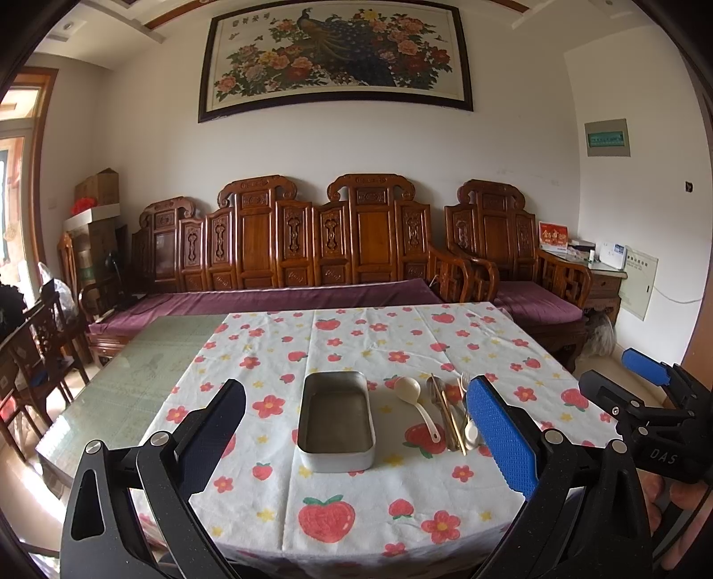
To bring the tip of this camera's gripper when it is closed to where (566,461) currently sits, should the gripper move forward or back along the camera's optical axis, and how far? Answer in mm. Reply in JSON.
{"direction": "back", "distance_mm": 79}

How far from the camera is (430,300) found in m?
1.29

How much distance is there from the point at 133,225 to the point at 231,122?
1.06 metres

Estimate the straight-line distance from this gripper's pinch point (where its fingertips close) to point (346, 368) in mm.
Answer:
531

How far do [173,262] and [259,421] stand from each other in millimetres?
1574

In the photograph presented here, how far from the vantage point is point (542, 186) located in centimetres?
151.8

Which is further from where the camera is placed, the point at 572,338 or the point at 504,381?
the point at 572,338

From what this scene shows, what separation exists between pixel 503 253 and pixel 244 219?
164.6cm

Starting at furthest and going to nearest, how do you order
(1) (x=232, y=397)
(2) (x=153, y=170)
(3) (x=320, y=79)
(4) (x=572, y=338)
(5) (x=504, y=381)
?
1. (2) (x=153, y=170)
2. (3) (x=320, y=79)
3. (4) (x=572, y=338)
4. (5) (x=504, y=381)
5. (1) (x=232, y=397)

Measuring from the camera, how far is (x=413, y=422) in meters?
0.47

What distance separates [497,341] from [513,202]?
128.8 centimetres

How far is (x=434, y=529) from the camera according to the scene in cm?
26.6

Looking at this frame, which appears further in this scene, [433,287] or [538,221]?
[538,221]

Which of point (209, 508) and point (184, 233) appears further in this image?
point (184, 233)

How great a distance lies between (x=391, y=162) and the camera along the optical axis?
1.49 m

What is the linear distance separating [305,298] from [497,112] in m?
1.77

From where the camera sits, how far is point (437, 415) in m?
0.49

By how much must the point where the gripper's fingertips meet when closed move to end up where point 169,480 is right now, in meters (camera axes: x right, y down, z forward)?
(-0.048, 0.011, -0.083)

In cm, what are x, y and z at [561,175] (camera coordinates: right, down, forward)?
(156.5, -97.6, 148.3)

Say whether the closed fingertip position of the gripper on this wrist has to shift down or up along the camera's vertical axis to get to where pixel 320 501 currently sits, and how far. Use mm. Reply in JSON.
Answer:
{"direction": "down", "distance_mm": 256}

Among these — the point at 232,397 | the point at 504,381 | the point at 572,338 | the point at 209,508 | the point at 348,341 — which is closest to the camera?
the point at 232,397

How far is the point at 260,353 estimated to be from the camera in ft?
2.32

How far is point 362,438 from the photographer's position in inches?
17.46

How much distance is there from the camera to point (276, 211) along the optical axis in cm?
150.9

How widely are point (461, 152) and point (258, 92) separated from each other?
1.35 m

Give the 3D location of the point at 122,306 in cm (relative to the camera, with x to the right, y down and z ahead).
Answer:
(-149.6, 2.2, 128.4)

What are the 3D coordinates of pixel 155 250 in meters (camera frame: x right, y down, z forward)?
(-1.400, -0.365, 1.518)
